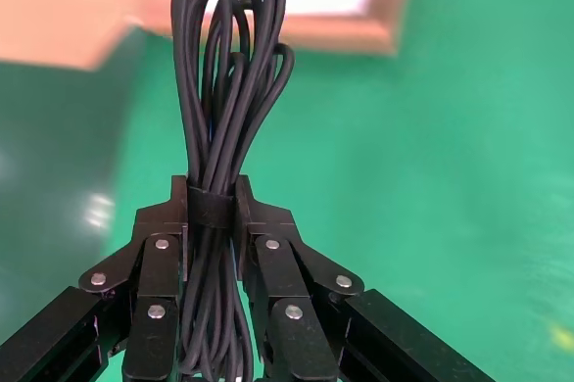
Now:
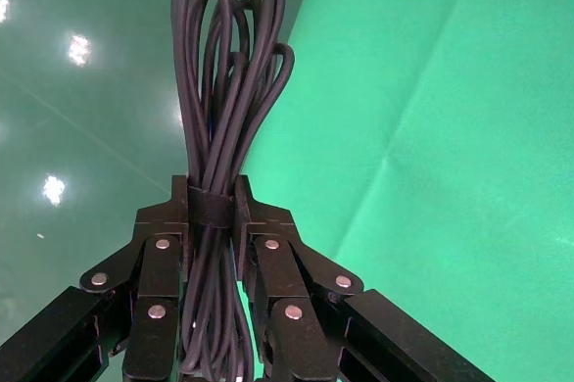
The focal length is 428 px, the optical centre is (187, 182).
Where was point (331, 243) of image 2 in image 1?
out of view
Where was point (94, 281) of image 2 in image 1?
on the gripper
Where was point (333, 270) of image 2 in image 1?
on the gripper
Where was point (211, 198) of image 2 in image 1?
on the gripper
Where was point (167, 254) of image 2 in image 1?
on the gripper
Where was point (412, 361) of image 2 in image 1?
on the gripper
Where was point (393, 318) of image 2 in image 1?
on the gripper
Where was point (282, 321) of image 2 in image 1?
on the gripper
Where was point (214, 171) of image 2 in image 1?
on the gripper
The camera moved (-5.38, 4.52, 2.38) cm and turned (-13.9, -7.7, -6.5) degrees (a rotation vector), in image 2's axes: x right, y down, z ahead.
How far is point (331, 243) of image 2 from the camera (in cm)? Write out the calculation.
Same point in image 1: out of view, so can't triangulate
Depth by eye ≈ 38.0 cm
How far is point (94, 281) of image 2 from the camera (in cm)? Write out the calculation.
Same point in image 1: it moves with the camera, so can't triangulate
Depth by eye ≈ 10.8 cm
